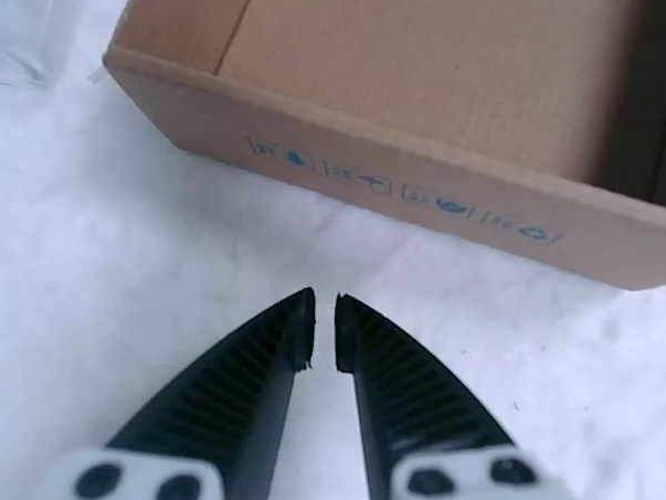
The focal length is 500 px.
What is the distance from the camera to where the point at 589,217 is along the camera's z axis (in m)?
0.11

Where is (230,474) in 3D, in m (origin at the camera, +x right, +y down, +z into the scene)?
(-0.016, 0.036, 0.080)

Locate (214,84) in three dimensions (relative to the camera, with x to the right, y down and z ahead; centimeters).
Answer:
(-2.7, -3.7, 11.4)

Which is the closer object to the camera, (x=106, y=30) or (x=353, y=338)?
(x=353, y=338)

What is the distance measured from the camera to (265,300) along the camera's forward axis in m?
0.16

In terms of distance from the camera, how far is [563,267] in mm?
154

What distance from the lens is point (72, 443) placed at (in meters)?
0.15

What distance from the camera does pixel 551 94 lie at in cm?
17.5

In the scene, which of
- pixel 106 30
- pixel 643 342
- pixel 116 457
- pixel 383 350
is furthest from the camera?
pixel 106 30

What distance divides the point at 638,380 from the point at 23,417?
0.19m

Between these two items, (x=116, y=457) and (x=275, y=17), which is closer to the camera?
(x=116, y=457)

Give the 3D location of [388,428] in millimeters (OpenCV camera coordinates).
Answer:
(10, 33, 91)

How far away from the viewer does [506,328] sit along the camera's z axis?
0.16 meters

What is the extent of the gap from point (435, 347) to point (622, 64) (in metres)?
0.12

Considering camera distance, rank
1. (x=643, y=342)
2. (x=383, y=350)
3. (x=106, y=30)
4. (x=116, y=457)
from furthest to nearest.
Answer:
1. (x=106, y=30)
2. (x=643, y=342)
3. (x=383, y=350)
4. (x=116, y=457)

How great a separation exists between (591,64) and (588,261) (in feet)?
0.27

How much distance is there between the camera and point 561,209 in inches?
4.30

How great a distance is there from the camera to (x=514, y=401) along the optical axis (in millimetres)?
149

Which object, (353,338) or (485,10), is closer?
(353,338)

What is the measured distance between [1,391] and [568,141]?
20.3 centimetres

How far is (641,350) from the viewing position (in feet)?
0.49

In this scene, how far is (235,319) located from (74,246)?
0.204 ft
